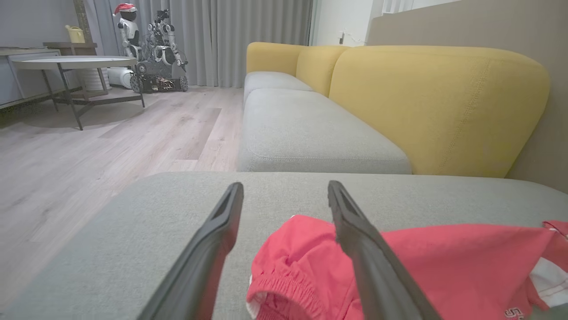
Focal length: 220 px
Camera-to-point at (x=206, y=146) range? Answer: 1477 mm
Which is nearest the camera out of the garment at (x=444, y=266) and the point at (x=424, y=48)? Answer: the garment at (x=444, y=266)
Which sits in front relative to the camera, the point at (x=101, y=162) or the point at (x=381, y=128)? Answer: the point at (x=381, y=128)
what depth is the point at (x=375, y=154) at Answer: 693 mm
